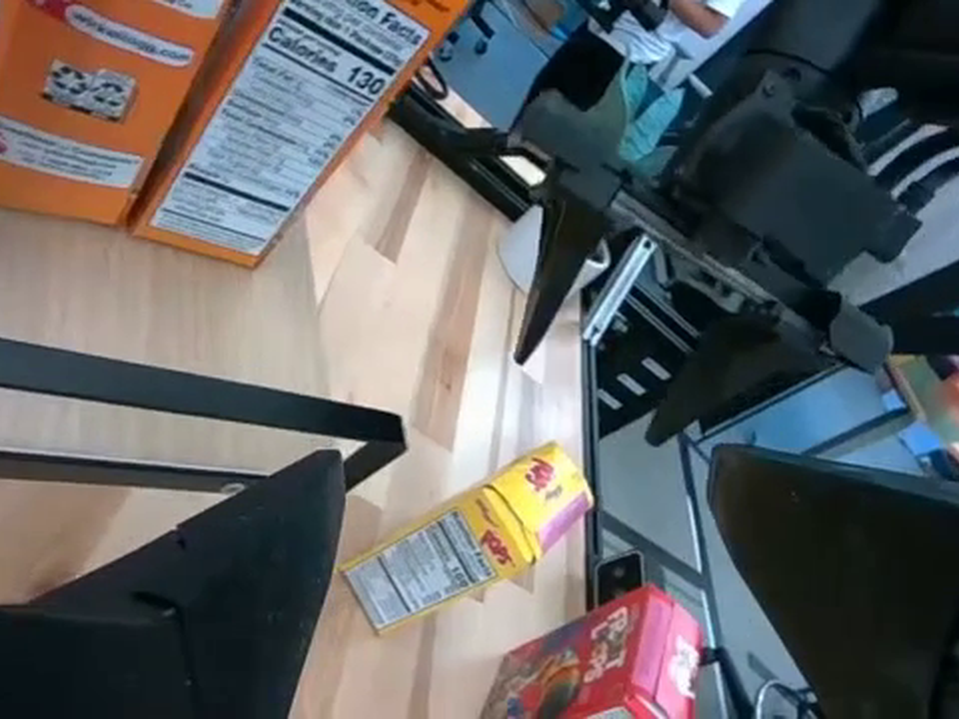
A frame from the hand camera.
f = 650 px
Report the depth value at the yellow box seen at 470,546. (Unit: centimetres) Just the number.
31.2
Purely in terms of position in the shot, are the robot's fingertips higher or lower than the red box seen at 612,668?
higher
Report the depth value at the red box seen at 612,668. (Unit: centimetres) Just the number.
32.5
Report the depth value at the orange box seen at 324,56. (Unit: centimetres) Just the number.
16.5
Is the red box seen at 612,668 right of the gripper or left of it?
right
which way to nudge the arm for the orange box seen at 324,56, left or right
left
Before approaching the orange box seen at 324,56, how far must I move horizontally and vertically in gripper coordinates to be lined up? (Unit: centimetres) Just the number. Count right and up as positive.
(-4.6, 7.3)
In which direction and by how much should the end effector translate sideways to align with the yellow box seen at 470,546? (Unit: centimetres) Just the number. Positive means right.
-0.8
